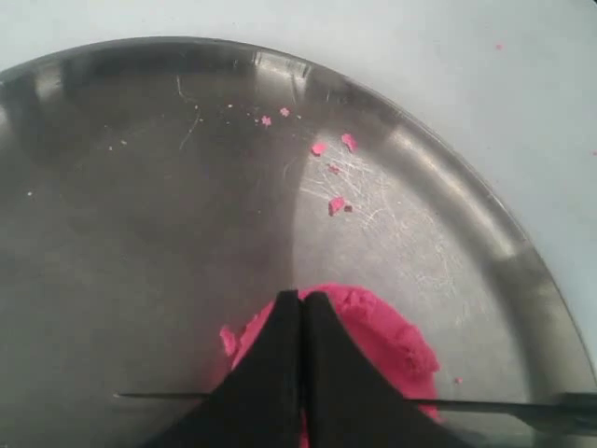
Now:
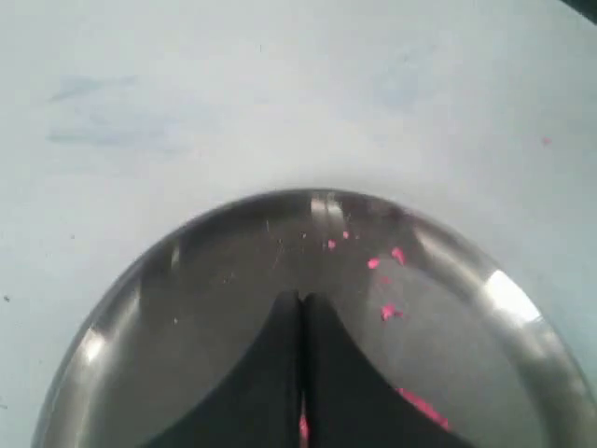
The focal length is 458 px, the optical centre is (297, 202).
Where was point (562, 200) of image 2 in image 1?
[517, 105]
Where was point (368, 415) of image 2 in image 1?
on the gripper
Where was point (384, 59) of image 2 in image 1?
out of view
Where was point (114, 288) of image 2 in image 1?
out of view
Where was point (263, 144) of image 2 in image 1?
out of view
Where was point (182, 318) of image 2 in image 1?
[42, 193]
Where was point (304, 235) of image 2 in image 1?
[230, 105]
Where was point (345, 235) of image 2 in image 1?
[284, 112]
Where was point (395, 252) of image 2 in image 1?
[346, 138]
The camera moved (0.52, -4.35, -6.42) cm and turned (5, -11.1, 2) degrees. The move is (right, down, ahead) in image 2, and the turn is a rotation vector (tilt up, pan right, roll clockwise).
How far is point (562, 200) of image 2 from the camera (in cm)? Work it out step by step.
In image 1: (517, 105)
Lens distortion: small
Corrected for the turn = (517, 105) rotated by (-5, 11.1, -2) degrees = (631, 127)
Disparity in y = 127 - 200 = -73 px
Pixels from centre = 127 - 202 = -75 px
Depth = (focal length * move down - pixels from centre * move ahead) / disparity = (458 * (-4.35) - (-75) * (-6.42)) / (-73) = (-1992.3 - 481.5) / (-73) = -2473.8 / (-73) = 33.9 cm
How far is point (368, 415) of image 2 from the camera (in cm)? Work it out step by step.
In image 1: it moves with the camera, so can't triangulate
Depth: about 6.6 cm
